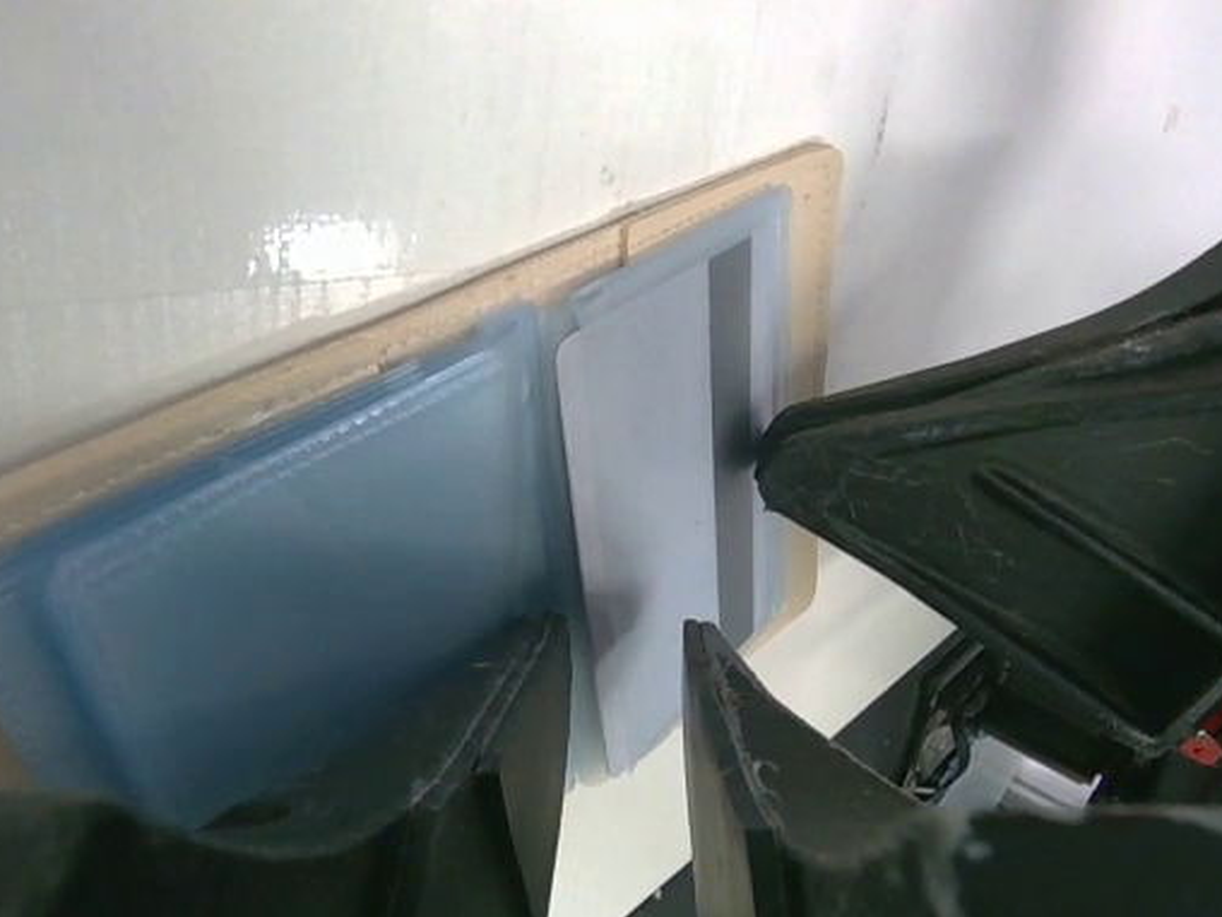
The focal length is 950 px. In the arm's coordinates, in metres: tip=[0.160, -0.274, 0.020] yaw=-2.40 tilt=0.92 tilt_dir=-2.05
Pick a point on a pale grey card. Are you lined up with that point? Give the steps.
Pale grey card: at (641, 468)
Going straight down, the gripper lands at: (572, 602)
Gap right in the image ≈ 0.018 m
Gap up in the image ≈ 0.017 m
Image right, in the arm's axes = (cos(yaw), sin(yaw)) = (cos(-2.40), sin(-2.40)) = (-0.737, -0.675)
Image up, in the arm's axes = (-sin(yaw), cos(yaw)) = (0.675, -0.737)
Move = gap right × image right + gap up × image up = 0.018 × (-0.737, -0.675) + 0.017 × (0.675, -0.737) = (-0.002, -0.025) m
Goal = tip + move = (0.160, -0.274) + (-0.002, -0.025) = (0.158, -0.299) m
Distance to move = √((-0.002)² + (-0.025)²) = 0.025 m
Lined up (within 0.02 m)? 0.025 ≥ 0.02, so no
